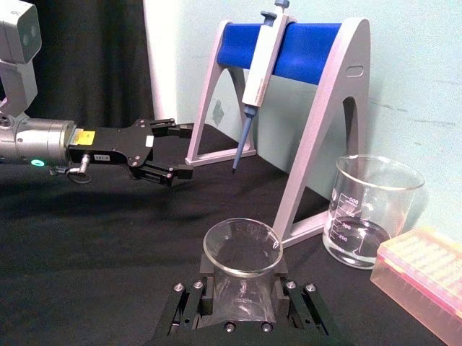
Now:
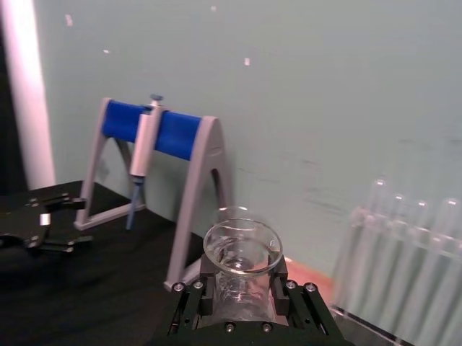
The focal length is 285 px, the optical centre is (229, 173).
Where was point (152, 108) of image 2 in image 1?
[275, 17]
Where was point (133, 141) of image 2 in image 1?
[248, 67]
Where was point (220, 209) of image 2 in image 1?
[349, 157]
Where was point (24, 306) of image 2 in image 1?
[131, 227]
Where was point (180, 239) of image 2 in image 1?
[294, 185]
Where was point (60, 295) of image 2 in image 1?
[162, 224]
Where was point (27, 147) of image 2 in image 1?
[154, 89]
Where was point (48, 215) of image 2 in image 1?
[153, 138]
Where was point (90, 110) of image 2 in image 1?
[210, 47]
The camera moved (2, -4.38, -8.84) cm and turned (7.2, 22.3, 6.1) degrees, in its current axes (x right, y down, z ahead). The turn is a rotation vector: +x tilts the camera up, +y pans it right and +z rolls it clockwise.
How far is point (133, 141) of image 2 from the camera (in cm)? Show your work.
Same point in image 1: (248, 67)
Lens distortion: small
Corrected for the turn = (248, 67) rotated by (-7.2, -22.3, -6.1) degrees = (125, 106)
Disparity in y = 106 − 141 = -35 px
Pixels from centre = 106 − 173 = -67 px
Depth = (focal length × move down − pixels from centre × move ahead) ÷ disparity = (285 × (-4.38) − (-67) × (-8.84)) ÷ (-35) = (-1248.3 − 592.28) ÷ (-35) = -1840.58 ÷ (-35) = 52.6 cm
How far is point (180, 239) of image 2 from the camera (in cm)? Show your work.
Same point in image 1: (294, 185)
Lens distortion: small
Corrected for the turn = (294, 185) rotated by (-7.2, -22.3, -6.1) degrees = (185, 220)
Disparity in y = 220 − 239 = -19 px
Pixels from centre = 220 − 173 = 47 px
Depth = (focal length × move down − pixels from centre × move ahead) ÷ disparity = (285 × (-4.38) − 47 × (-8.84)) ÷ (-19) = (-1248.3 − (-415.48)) ÷ (-19) = -832.82 ÷ (-19) = 43.8 cm
